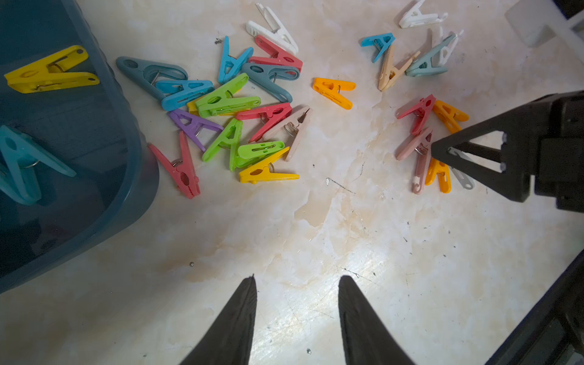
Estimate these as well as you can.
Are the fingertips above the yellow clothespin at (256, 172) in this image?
no
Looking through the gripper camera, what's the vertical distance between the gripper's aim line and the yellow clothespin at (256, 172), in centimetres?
0.4 up
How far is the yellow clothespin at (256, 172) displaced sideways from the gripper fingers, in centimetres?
3.4 to the left
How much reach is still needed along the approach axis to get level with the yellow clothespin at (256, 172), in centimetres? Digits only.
11.1
